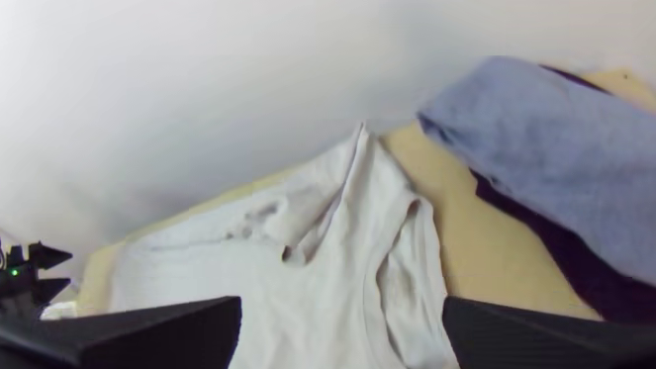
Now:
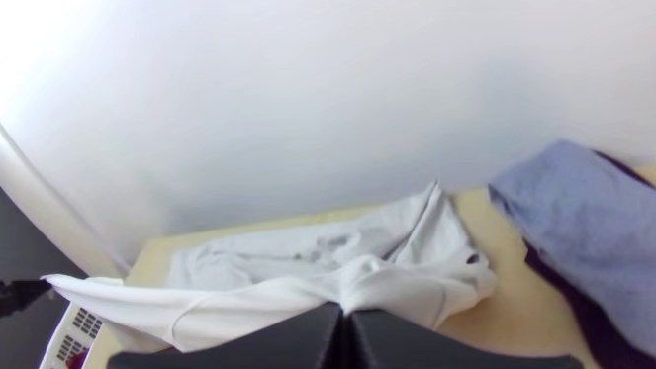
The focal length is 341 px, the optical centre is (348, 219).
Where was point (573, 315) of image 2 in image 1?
[544, 248]
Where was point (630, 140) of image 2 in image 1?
[572, 53]
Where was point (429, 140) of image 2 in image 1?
[349, 84]
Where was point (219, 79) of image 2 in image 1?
[118, 67]
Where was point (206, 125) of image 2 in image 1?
[115, 118]
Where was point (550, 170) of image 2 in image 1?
[487, 89]
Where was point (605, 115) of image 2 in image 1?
[540, 28]
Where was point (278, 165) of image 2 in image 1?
[196, 143]
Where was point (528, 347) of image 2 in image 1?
[498, 292]
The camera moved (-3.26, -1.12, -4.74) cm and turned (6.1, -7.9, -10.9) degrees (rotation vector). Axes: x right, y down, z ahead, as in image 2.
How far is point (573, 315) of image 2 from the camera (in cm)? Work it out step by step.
In image 1: (544, 248)
Lens distortion: too large to triangulate
Estimated depth ≈ 29.5 cm
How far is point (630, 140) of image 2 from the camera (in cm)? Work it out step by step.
In image 1: (572, 53)
Lens distortion: too large to triangulate
Estimated depth ≈ 42.1 cm
